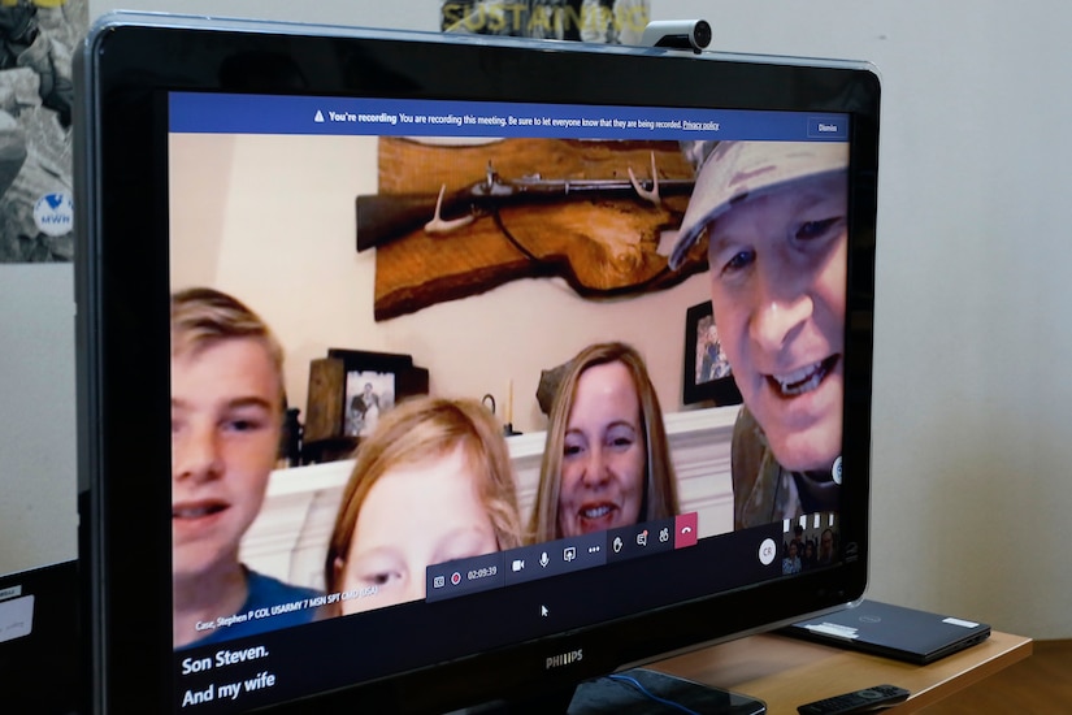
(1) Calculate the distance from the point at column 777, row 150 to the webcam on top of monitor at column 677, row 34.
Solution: Around 0.7 feet, point to point.
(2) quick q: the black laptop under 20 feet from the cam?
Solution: Yes.
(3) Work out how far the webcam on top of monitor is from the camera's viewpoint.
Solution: It's 7.9 feet away.
